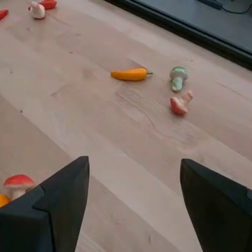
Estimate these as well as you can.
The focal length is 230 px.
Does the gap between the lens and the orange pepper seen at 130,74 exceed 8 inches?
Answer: yes
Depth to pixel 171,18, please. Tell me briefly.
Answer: I'd estimate 16.8 inches.
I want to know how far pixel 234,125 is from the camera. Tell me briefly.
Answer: Maybe 12.3 inches.
